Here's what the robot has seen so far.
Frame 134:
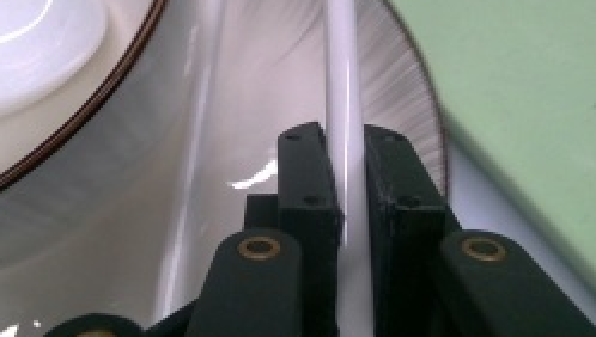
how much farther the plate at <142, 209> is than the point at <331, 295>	6.6 centimetres
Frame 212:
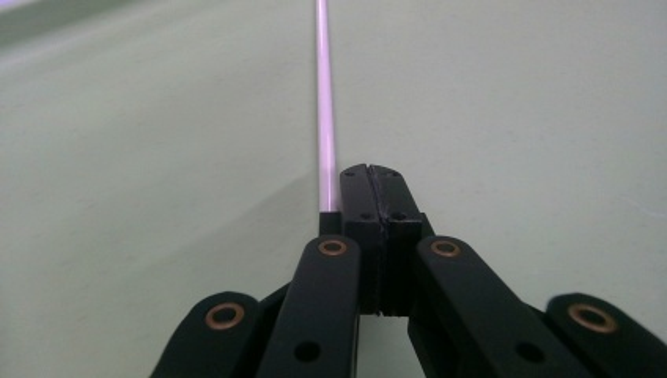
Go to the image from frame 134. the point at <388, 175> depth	8.5 centimetres
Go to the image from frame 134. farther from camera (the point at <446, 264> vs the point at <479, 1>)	the point at <479, 1>
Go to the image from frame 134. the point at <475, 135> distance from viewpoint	15.8 centimetres
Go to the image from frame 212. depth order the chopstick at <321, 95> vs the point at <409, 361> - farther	the chopstick at <321, 95>
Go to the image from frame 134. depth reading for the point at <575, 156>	15.6 centimetres
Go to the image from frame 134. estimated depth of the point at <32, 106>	13.8 centimetres
